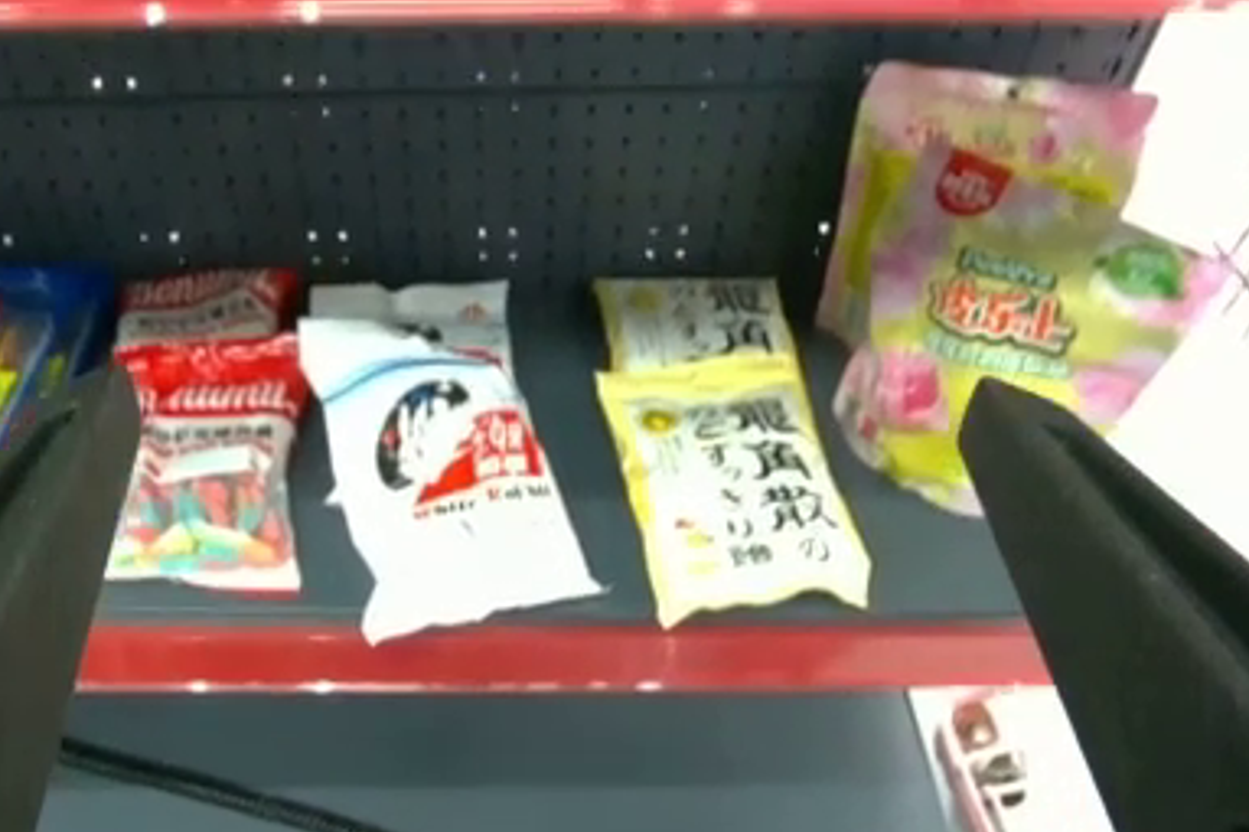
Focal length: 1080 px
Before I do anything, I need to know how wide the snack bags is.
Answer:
My estimate is 0.116 meters.
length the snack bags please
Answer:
I make the snack bags about 0.170 meters.
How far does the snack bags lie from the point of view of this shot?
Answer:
About 0.603 meters from the camera.
